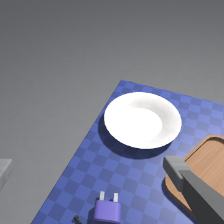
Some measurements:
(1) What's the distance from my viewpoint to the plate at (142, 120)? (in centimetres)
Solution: 46.5 centimetres
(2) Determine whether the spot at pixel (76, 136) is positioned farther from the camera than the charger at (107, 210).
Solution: yep
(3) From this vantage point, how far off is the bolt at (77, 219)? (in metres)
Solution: 0.325 metres
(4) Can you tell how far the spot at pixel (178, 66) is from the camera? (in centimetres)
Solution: 221.4 centimetres
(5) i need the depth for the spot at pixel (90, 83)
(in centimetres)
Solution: 205.1 centimetres
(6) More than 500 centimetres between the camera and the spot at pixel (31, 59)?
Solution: nope
